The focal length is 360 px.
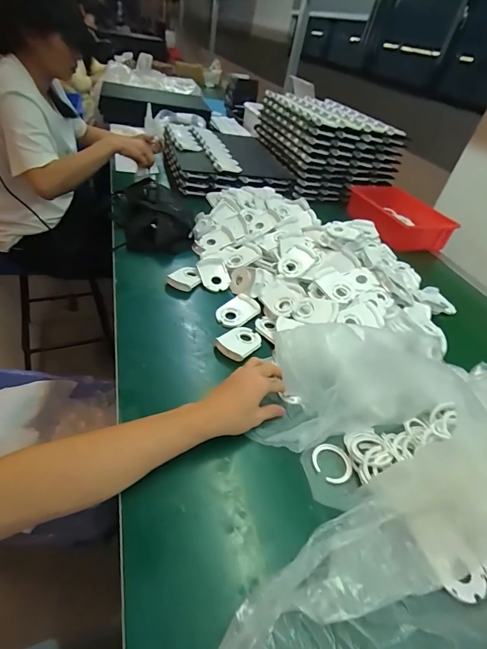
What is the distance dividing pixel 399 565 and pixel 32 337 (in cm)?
183.1

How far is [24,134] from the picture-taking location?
2.822 ft

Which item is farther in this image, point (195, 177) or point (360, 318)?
point (195, 177)

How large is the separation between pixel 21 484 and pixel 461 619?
44.4 centimetres

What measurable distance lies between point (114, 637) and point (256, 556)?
0.256m

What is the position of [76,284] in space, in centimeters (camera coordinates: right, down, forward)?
(-84.0, -20.2, 177.3)

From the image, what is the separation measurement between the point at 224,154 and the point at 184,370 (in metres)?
0.982

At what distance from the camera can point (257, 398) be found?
0.478 metres

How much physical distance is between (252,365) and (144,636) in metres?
0.305

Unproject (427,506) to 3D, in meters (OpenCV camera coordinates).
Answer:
(0.205, 0.202, 0.409)

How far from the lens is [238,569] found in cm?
36.6

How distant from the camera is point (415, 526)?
0.409 metres

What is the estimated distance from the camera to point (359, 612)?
1.100 feet

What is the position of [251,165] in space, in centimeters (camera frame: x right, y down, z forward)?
(3.4, -64.0, 140.4)

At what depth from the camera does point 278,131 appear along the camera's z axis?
50.86 inches

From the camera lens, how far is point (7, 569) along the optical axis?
1061 mm

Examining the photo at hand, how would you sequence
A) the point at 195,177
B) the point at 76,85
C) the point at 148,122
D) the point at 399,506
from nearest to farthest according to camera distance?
the point at 399,506, the point at 195,177, the point at 148,122, the point at 76,85

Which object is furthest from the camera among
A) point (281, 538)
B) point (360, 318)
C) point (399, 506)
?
point (360, 318)

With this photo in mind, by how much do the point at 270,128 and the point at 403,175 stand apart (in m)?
0.540

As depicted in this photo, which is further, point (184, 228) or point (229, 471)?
point (184, 228)

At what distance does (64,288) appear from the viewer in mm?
1764

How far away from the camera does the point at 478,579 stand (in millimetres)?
401

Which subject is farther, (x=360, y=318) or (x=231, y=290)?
(x=231, y=290)
